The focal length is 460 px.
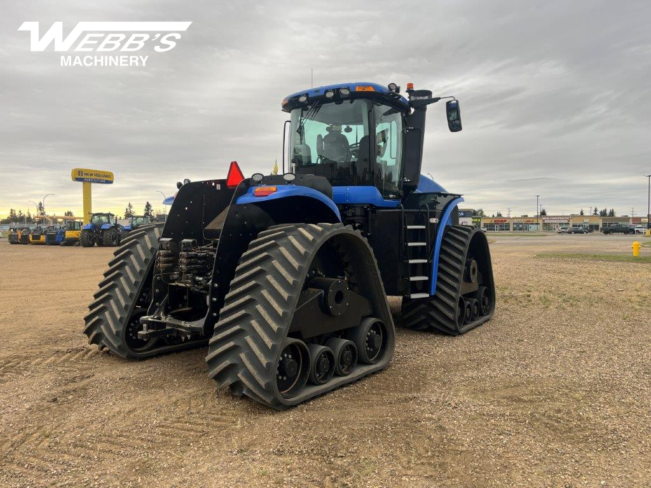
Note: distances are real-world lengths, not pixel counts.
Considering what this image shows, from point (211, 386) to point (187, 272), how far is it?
3.48 feet

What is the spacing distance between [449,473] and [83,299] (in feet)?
28.3

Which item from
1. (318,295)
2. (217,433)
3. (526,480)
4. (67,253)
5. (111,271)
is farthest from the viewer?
(67,253)

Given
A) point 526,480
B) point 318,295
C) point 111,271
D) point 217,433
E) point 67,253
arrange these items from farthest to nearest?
1. point 67,253
2. point 111,271
3. point 318,295
4. point 217,433
5. point 526,480

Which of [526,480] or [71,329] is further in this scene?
[71,329]

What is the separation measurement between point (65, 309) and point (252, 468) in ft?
22.3

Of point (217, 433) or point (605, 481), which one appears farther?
point (217, 433)

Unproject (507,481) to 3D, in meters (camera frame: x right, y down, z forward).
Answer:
(1.09, 1.43, 2.76)

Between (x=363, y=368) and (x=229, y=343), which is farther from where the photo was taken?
(x=363, y=368)

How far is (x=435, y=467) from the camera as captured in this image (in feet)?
9.54

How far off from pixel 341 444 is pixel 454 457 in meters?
0.75

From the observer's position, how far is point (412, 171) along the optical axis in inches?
256

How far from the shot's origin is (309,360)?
3.92m

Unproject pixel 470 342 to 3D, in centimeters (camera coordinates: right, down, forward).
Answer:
(190, 129, 607)

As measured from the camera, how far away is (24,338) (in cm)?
590

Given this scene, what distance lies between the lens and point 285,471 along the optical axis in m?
2.83

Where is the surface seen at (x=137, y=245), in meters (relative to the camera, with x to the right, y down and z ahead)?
(-2.11, 0.02, 5.15)

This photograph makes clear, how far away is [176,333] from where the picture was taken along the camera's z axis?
4512mm

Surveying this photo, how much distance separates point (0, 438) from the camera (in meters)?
3.19

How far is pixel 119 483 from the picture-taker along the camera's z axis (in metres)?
2.69

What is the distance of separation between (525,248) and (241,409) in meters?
29.0

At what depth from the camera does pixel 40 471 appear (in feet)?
9.20

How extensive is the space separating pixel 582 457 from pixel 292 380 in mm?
2120
